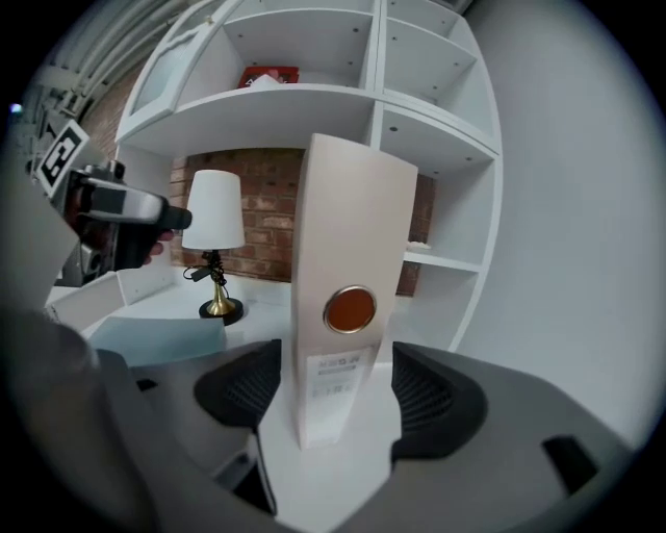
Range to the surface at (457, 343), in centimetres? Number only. 30.3
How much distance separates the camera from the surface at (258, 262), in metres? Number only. 0.554
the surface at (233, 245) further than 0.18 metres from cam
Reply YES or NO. YES
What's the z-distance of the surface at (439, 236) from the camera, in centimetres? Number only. 40.6
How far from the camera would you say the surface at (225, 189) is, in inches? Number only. 11.1
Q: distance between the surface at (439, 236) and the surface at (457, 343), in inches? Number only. 11.5
